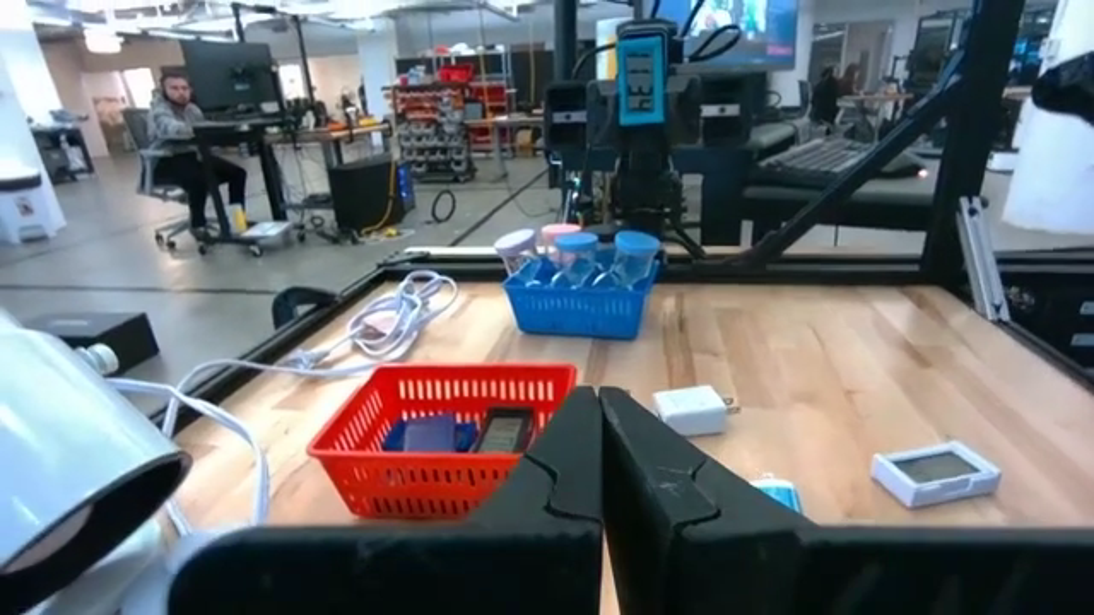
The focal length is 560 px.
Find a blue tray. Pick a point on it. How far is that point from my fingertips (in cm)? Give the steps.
Where the fingertips would meet: pixel (603, 409), depth ≈ 11.0 cm
Blue tray: pixel (583, 313), depth ≈ 57.0 cm
Forward = object depth - fingertip depth = 57.0 - 11.0 = 46.0 cm
Right of the fingertips ≈ 2.2 cm
Down from the fingertips ≈ -1.8 cm
Straight-line distance = √(forward² + right² + down²) = √(46.0² + 2.2² + (-1.8)²) = 46.1 cm
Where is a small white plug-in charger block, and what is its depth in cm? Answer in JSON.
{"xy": [693, 409], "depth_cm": 40.4}
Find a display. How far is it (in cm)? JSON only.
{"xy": [764, 52], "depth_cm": 124.6}
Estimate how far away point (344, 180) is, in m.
4.031
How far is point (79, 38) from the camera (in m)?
4.509
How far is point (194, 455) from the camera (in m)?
0.417
